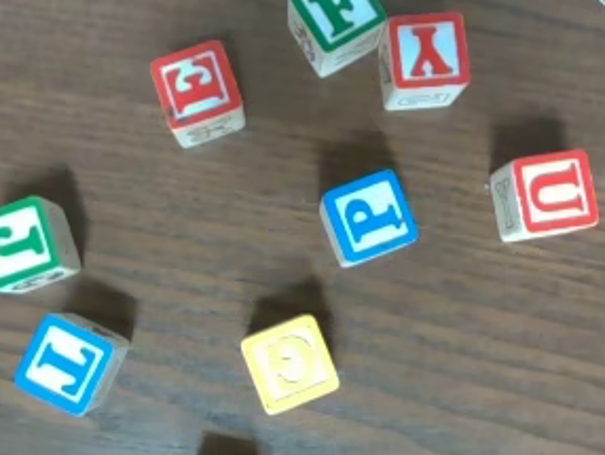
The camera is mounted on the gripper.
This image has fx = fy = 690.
Quick one: is the yellow cube at (284,350) under 0.02 m wide? True or false?

false

How much distance separates the camera from the red-lettered cube at (191,73)?

0.27 m

How far away from the viewer does the green-lettered cube at (22,231) sit?

0.27 m

